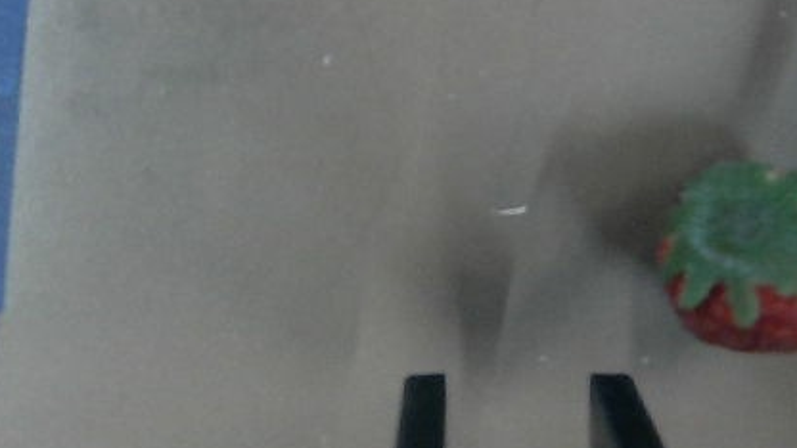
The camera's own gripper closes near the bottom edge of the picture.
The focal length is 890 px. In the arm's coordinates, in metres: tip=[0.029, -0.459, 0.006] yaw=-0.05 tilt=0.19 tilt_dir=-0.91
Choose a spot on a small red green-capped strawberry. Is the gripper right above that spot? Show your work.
Small red green-capped strawberry: pixel (751, 263)
Where the gripper would land: (504, 389)
Gap right in the picture ~ 0.039 m
Gap up in the picture ~ 0.033 m
Picture right, in the arm's axes = (cos(yaw), sin(yaw)) = (cos(-0.05), sin(-0.05)) = (0.999, -0.050)
Picture up, in the arm's axes = (-sin(yaw), cos(yaw)) = (0.050, 0.999)
Move = gap right * picture right + gap up * picture up = 0.039 * (0.999, -0.050) + 0.033 * (0.050, 0.999) = (0.041, 0.031) m
Goal = tip + move = (0.029, -0.459) + (0.041, 0.031) = (0.070, -0.428) m
Length of the move = sqrt(0.041**2 + 0.031**2) = 0.051 m
Lined up (within 0.02 m)? 0.051 >= 0.02, so no
